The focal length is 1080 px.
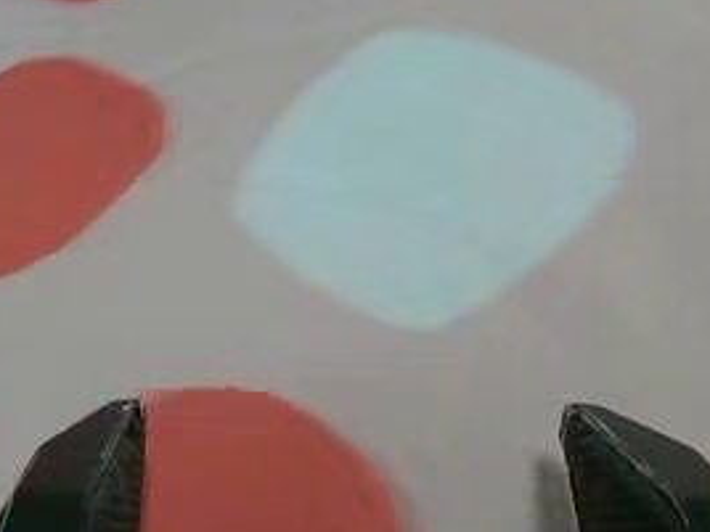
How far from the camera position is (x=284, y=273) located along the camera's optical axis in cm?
14.1

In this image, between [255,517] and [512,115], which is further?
[512,115]

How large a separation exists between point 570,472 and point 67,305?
7.2 cm

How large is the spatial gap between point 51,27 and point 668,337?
12.0 cm

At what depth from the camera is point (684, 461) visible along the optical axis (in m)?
0.098

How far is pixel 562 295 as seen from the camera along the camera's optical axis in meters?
0.137

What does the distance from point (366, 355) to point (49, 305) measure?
0.044 metres

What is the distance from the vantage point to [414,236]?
14.4 centimetres

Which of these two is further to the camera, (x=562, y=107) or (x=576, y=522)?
(x=562, y=107)

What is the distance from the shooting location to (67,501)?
83 mm

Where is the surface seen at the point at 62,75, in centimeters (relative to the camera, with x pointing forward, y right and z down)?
(17.8, -5.0, -3.2)

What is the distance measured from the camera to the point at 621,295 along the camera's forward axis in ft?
0.449

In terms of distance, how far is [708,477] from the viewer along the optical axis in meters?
0.094

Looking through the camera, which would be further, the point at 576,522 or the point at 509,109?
the point at 509,109

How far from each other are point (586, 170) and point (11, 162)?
87mm

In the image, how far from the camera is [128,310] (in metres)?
0.140

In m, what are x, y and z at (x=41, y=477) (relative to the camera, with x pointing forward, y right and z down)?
(0.086, -0.026, 0.018)

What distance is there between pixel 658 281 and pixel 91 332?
0.073m

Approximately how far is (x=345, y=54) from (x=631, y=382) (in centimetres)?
7.2

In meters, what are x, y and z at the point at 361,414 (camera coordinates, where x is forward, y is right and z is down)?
(0.126, 0.001, 0.017)

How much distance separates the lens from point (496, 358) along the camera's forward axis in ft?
0.429
